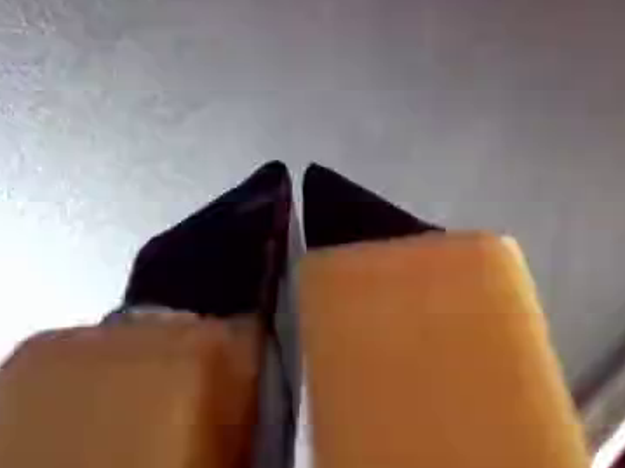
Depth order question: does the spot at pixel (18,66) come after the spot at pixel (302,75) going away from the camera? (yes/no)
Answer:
No
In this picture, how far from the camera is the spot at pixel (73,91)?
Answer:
About 21.6 cm
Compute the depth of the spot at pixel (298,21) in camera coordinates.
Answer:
About 24.0 cm
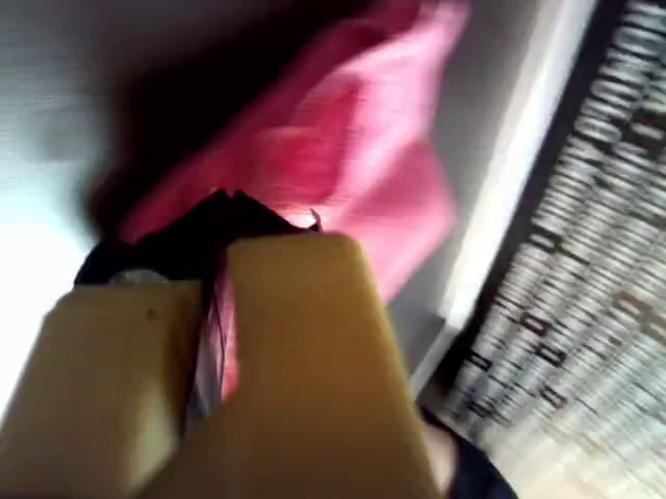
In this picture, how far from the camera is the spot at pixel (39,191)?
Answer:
About 12.3 cm
